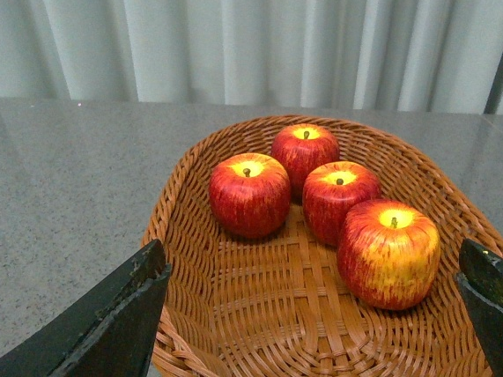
**How much farther forward along the gripper's pointing direction is the apple basket at (266, 306) than the fingertips? [centimeters]**
8.8

**In gripper terms, how much left/right and up/down until the tool tip points at the apple basket at (266, 306)? [centimeters]**
left by 1.4 and down by 13.7

